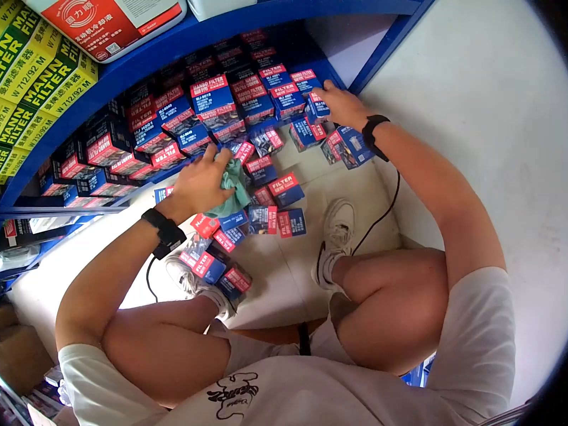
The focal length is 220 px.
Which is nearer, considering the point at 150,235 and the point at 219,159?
the point at 150,235

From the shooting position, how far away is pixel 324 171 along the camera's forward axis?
689mm

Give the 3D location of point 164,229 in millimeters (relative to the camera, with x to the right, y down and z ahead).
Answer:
(-188, 28, 308)

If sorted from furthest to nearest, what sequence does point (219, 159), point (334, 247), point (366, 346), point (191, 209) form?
point (334, 247)
point (219, 159)
point (191, 209)
point (366, 346)

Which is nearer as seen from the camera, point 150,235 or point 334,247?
point 150,235

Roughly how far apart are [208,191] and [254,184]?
0.274 m

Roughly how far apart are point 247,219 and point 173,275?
1.045ft

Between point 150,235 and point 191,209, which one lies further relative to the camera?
point 191,209

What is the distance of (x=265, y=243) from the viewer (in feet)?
2.219

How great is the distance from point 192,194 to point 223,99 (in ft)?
0.643

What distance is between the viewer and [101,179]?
36.7cm

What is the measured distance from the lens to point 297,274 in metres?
0.686

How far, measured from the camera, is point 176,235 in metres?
0.340

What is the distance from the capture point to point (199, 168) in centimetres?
35.8

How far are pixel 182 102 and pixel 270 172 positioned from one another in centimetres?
31.2

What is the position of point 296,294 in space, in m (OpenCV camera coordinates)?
(0.045, 0.269, 0.687)

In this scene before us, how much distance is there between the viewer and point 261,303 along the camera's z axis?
2.220 feet

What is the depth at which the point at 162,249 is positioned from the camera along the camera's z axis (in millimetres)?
325

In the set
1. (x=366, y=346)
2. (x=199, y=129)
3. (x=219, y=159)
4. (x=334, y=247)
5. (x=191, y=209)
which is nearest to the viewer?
(x=366, y=346)

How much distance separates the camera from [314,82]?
509 millimetres

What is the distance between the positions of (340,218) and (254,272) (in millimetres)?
317

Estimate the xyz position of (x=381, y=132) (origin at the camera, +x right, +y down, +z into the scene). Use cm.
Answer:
(17.6, -13.9, 34.0)

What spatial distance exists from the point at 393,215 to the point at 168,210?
2.276ft
